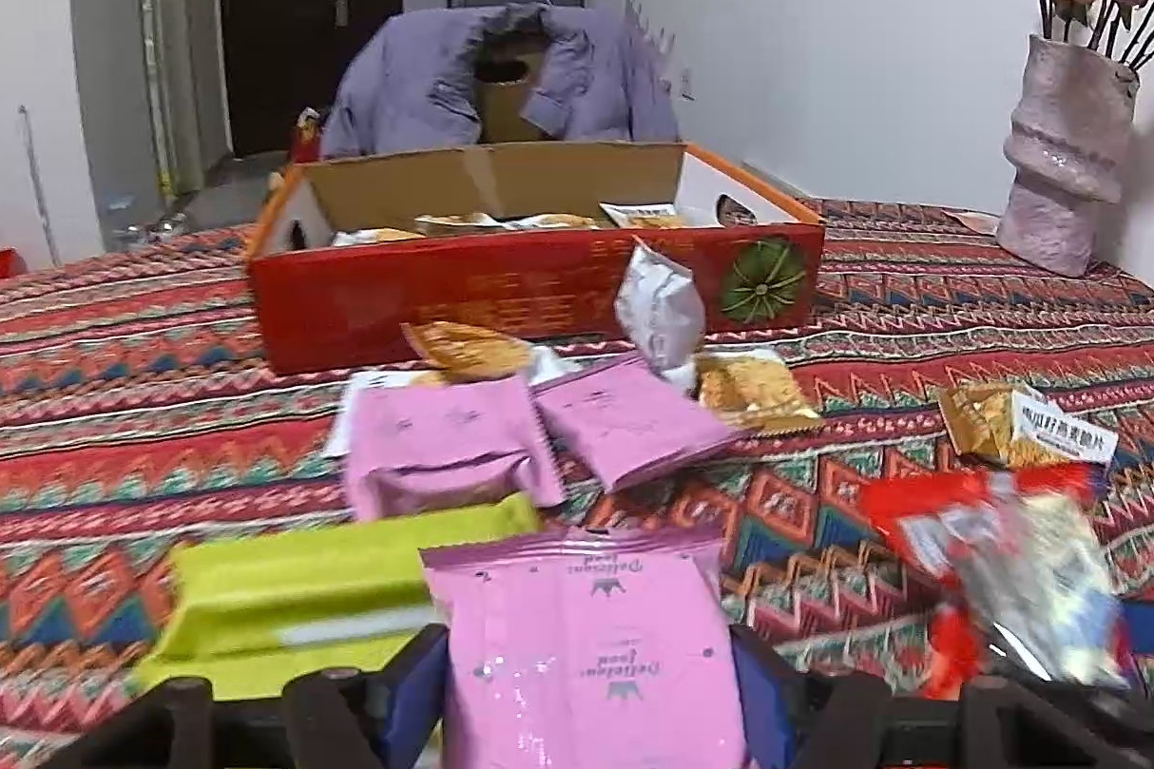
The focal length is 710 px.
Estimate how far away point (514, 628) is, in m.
0.14
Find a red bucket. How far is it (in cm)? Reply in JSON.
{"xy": [3, 263], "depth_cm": 195.3}
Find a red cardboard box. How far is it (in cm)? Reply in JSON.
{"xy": [330, 306], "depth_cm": 34.5}
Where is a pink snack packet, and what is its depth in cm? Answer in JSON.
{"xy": [594, 693], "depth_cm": 13.0}
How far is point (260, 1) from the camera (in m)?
3.42
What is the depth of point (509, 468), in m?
0.27
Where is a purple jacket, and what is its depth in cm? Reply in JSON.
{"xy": [404, 96], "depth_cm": 105.4}
